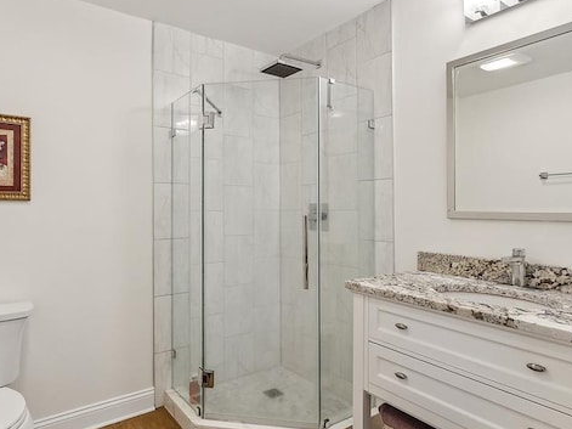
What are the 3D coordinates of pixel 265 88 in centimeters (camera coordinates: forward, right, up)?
(245, -14, 80)

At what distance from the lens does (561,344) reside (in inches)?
44.4

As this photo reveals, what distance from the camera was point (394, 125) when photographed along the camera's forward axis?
2.22m

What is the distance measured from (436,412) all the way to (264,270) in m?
1.32

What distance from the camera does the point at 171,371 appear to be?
2481 millimetres

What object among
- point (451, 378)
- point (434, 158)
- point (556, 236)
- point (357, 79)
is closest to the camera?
point (451, 378)

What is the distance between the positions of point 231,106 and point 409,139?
1053mm

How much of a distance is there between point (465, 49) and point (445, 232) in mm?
883

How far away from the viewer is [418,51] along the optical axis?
6.84 feet

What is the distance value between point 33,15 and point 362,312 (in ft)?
7.41

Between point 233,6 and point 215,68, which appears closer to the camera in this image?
point 233,6

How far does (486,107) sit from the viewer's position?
1.84 meters

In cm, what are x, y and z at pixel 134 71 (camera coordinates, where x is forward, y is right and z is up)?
(232, -94, 89)

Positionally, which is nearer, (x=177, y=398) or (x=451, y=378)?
(x=451, y=378)

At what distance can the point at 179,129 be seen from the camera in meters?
2.41

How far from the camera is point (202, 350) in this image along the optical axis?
2.25 m

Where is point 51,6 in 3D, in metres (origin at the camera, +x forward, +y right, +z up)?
(2.02, -1.29, 1.14)

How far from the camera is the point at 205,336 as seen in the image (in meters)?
2.28

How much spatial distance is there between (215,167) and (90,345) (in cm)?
127

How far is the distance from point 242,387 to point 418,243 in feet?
4.46

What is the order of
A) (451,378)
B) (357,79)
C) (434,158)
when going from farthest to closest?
(357,79), (434,158), (451,378)

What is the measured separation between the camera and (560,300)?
4.81 feet

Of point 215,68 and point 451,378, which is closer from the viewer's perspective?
point 451,378
